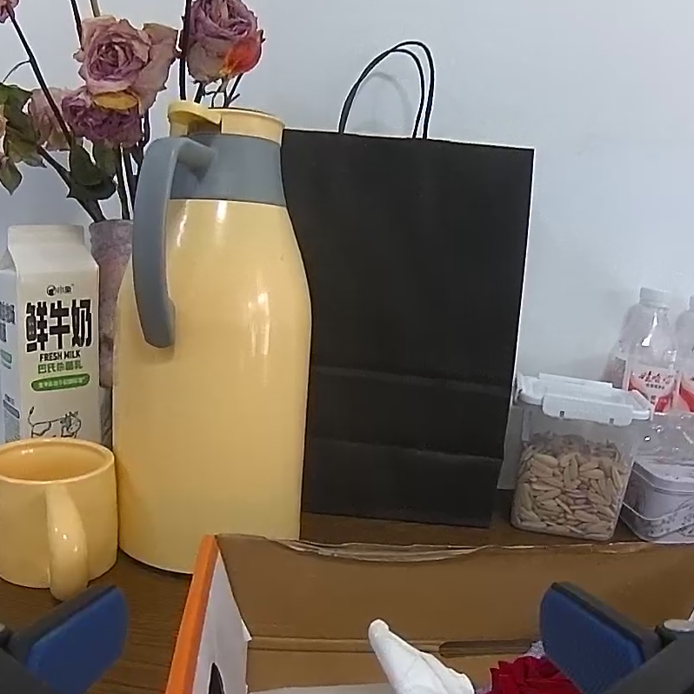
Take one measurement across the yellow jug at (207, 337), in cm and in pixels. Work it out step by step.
Real size ≈ 12.9 cm
Opposite edges: (117, 333), (309, 343)
Apparent size = √((309 − 117)² + (343 − 333)²) = 192 px
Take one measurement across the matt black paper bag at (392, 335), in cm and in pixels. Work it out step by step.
Real size ≈ 32.3 cm
Opposite edges: (378, 516), (409, 139)
Apparent size = √((409 − 378)² + (516 − 139)²) = 378 px
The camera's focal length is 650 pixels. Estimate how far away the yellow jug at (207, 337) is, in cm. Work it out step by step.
Depth = focal length × real size / apparent size = 650 × 12.9 / 192 = 43.7 cm
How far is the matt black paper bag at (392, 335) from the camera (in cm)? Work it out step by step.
Depth = focal length × real size / apparent size = 650 × 32.3 / 378 = 55.5 cm
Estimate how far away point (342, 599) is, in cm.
35.0
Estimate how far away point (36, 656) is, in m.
0.10
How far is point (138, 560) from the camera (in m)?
0.43
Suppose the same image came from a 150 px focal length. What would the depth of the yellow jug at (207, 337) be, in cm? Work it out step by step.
Depth = focal length × real size / apparent size = 150 × 12.9 / 192 = 10.1 cm
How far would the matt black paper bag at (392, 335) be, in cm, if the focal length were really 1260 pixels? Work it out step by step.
Depth = focal length × real size / apparent size = 1260 × 32.3 / 378 = 107.7 cm
